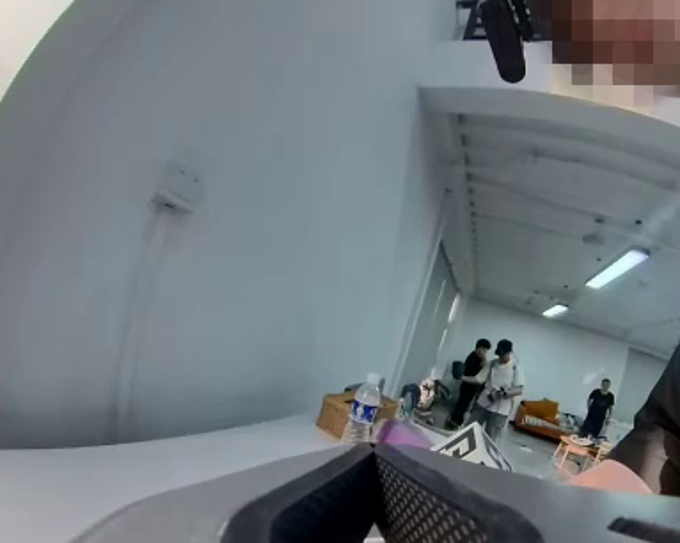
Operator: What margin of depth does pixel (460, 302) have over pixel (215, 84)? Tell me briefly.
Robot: 376 centimetres farther.
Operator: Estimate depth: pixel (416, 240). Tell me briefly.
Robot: The depth is 175 centimetres.
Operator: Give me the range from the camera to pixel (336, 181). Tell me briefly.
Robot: About 93 centimetres.
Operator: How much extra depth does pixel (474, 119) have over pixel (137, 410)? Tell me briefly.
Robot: That's about 110 centimetres.
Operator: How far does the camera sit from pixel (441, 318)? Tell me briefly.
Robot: Somewhere near 379 centimetres.
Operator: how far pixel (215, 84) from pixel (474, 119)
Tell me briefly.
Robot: It's about 166 centimetres.
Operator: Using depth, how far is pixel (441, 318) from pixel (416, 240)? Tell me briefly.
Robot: approx 245 centimetres
